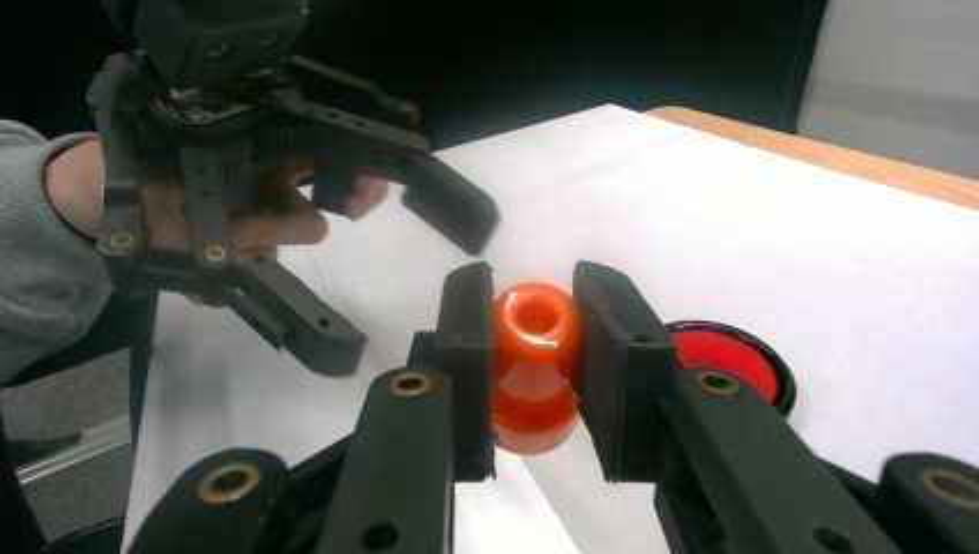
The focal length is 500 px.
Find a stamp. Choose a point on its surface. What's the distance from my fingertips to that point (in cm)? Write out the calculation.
Where the fingertips would meet: at (527, 314), depth ≈ 11.2 cm
Stamp: at (534, 352), depth ≈ 9.1 cm
Ahead = object depth - fingertip depth = 9.1 - 11.2 = -2.1 cm
Right of the fingertips ≈ 0.0 cm
Down from the fingertips ≈ 0.5 cm
Straight-line distance = sqrt(ahead^2 + right^2 + down^2) = sqrt((-2.1)^2 + 0.0^2 + 0.5^2) = 2.2 cm
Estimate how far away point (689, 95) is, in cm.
113.5
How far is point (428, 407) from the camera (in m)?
0.063
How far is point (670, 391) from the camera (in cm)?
7.1
